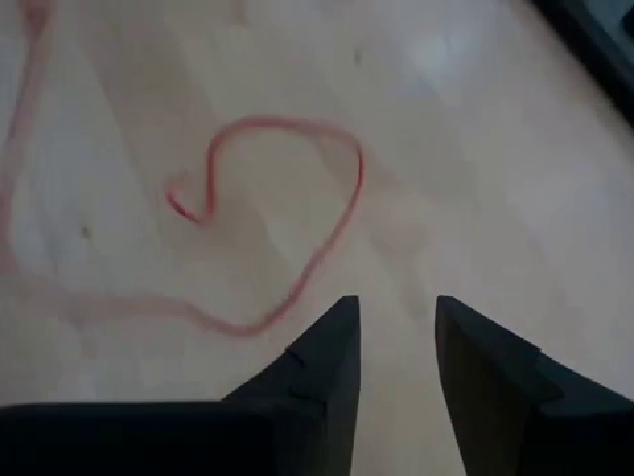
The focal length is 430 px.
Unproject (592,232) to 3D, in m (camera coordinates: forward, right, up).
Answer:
(0.229, 0.157, 0.003)

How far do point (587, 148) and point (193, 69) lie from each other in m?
0.237

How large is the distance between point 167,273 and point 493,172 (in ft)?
0.580

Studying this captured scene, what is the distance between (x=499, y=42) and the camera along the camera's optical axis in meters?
0.280

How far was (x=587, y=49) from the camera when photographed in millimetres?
283

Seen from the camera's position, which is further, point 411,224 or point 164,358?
point 411,224

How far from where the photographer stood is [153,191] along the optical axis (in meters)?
0.200

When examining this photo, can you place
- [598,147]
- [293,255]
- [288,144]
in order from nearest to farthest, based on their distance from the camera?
[293,255], [288,144], [598,147]

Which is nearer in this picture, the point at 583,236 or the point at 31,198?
the point at 31,198

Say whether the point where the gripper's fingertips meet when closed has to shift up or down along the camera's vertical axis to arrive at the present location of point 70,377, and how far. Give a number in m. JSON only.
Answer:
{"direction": "down", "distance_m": 0.032}

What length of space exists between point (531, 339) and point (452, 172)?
95 millimetres

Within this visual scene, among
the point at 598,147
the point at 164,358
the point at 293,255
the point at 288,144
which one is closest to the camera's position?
the point at 164,358

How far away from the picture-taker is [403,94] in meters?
0.247

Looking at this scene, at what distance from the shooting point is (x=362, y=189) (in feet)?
0.712

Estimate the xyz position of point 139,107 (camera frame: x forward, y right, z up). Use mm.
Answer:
(215, -85, 63)

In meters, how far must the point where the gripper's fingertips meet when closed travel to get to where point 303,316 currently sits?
0.085

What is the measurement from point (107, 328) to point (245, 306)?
52 mm

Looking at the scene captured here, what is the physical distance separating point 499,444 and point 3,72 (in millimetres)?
252

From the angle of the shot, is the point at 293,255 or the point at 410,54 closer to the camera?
the point at 293,255

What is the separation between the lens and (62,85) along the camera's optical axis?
0.214 m

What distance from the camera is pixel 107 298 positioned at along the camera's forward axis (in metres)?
0.179

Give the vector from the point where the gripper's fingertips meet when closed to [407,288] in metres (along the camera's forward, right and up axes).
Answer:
(0.092, 0.022, -0.005)

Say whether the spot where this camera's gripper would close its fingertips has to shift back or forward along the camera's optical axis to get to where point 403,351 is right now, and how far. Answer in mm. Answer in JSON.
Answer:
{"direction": "forward", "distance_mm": 80}

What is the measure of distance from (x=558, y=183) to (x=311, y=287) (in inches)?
6.34

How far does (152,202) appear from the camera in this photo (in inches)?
7.77

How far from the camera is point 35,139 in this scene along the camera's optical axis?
0.660ft

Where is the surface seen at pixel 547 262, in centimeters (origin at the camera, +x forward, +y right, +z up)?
(21.7, 12.3, -1.3)
